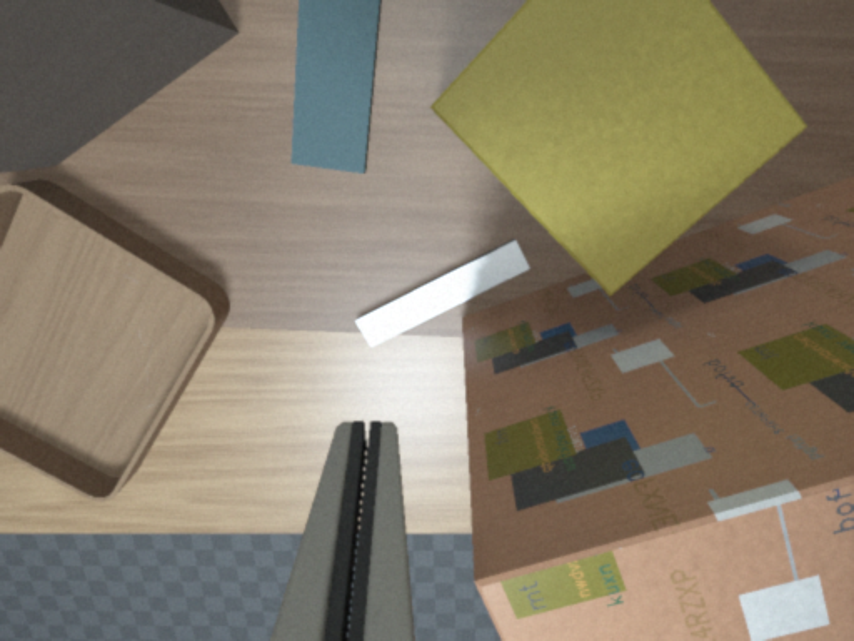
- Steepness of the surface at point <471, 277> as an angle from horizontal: 0 deg
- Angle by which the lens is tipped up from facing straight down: 20 deg
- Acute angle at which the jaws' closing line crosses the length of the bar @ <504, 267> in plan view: 29 deg
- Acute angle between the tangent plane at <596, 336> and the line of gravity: 0 deg
